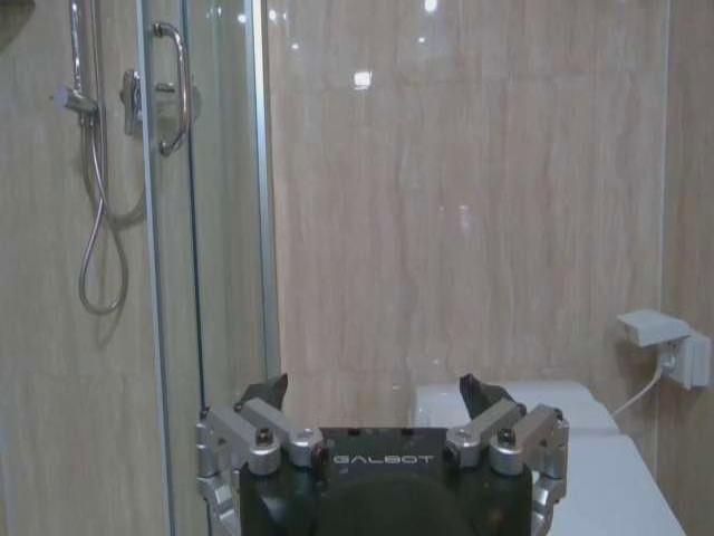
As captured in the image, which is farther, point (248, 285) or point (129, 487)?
point (129, 487)

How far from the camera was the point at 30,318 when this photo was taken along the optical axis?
1.081 meters

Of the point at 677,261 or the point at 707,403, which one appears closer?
the point at 707,403

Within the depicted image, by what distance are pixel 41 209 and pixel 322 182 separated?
83.9cm

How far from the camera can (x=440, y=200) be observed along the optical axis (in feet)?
3.231

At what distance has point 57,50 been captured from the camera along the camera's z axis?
1048 mm

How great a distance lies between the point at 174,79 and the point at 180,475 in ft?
1.624

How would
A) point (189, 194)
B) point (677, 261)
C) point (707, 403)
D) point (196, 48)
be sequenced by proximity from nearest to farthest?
point (189, 194) → point (196, 48) → point (707, 403) → point (677, 261)

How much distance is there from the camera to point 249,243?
92.0cm

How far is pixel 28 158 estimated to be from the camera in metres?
1.065

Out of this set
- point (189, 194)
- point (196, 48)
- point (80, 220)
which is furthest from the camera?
point (80, 220)

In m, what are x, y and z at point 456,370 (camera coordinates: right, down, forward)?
(0.271, 0.205, 0.985)

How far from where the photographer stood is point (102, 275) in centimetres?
105.8

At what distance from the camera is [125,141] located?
40.81 inches

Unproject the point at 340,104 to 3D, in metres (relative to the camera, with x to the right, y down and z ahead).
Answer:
(-0.047, -0.343, 0.995)

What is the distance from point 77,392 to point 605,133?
1.609m

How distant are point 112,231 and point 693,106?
5.132 ft

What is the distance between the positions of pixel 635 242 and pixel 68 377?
165.3 centimetres

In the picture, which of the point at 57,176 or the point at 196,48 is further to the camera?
the point at 57,176

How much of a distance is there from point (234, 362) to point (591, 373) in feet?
3.094

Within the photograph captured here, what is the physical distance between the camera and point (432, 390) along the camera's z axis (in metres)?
0.922

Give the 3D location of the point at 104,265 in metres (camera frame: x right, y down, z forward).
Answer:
(-0.742, -0.011, 1.056)

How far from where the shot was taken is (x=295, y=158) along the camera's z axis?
3.294ft
